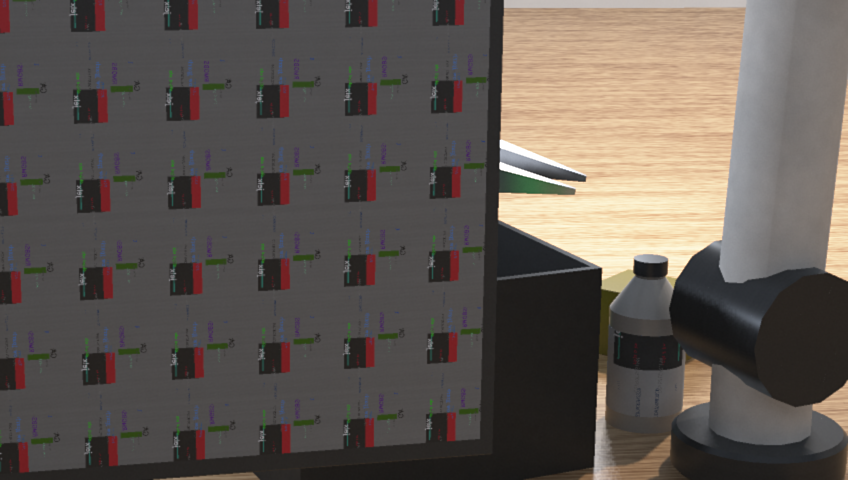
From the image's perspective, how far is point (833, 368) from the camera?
1.410 metres

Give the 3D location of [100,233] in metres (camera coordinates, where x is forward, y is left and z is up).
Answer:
(1.083, 0.196, 0.004)

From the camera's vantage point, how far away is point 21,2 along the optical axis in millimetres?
1038

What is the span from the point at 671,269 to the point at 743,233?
675mm

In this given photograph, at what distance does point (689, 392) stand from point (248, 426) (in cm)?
63.0

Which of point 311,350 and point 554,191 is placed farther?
point 554,191

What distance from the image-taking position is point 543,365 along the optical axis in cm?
142.4

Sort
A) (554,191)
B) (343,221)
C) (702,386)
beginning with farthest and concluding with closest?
(554,191) → (702,386) → (343,221)

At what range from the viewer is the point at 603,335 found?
1754 mm

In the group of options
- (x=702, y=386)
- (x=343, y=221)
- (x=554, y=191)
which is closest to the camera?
(x=343, y=221)

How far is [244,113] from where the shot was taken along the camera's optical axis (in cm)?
108.6

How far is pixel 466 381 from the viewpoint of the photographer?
3.819ft

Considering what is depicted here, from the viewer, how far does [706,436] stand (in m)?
1.444

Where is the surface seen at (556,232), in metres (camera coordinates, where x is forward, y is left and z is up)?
(2.237, -0.166, 0.009)

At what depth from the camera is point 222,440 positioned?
1134 mm

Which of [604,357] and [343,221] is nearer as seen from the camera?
[343,221]

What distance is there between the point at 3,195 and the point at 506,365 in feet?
1.587

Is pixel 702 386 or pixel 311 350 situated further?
pixel 702 386

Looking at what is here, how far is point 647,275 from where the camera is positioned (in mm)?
1533

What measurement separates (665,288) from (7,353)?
64.4cm

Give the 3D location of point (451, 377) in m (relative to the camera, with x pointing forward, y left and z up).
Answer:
(1.161, -0.018, -0.089)

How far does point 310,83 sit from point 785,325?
1.572ft

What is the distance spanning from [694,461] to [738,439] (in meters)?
0.040
